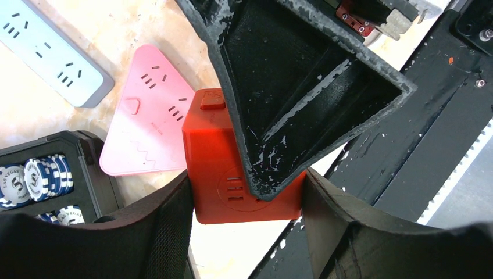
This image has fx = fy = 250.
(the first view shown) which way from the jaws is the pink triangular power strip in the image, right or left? Left.
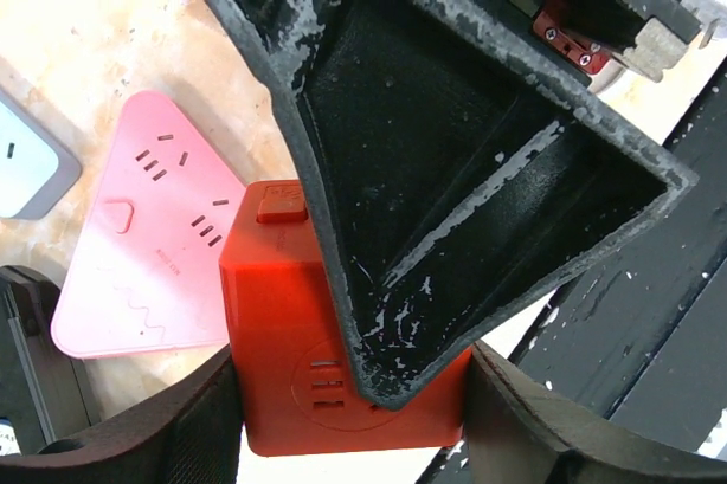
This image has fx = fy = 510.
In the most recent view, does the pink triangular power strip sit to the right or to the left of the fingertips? Left.
